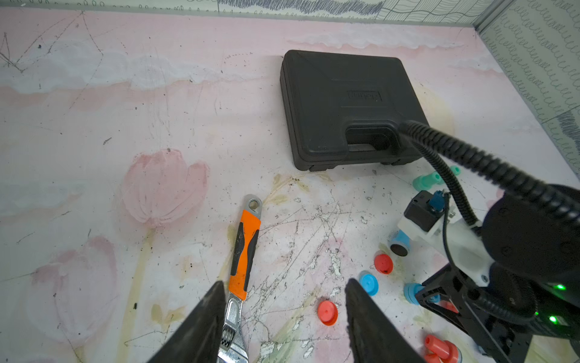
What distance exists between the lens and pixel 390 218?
337 millimetres

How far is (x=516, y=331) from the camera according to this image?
18.2 cm

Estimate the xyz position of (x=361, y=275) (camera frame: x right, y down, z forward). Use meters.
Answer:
(0.110, 0.134, 0.296)

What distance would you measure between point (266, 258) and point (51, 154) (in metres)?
0.316

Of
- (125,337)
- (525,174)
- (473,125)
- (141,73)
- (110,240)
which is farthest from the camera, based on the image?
(473,125)

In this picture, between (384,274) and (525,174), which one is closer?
(525,174)

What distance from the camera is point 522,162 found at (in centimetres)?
45.0

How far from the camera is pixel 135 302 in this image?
234mm

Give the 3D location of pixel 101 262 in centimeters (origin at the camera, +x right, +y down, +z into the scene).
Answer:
(-21.9, 9.6, 24.1)

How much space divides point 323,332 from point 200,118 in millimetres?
340

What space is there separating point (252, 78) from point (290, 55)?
0.085 meters

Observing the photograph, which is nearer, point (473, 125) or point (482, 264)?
point (482, 264)

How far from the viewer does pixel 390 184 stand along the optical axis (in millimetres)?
359

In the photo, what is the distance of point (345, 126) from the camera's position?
30.2 cm

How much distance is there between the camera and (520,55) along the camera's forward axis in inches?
23.42

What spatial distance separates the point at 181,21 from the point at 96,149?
27.6cm

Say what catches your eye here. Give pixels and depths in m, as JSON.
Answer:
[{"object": "orange-handled wrench", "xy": [245, 251], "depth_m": 0.262}, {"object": "closed black case", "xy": [342, 103], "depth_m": 0.314}]

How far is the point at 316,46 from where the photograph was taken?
1.469ft
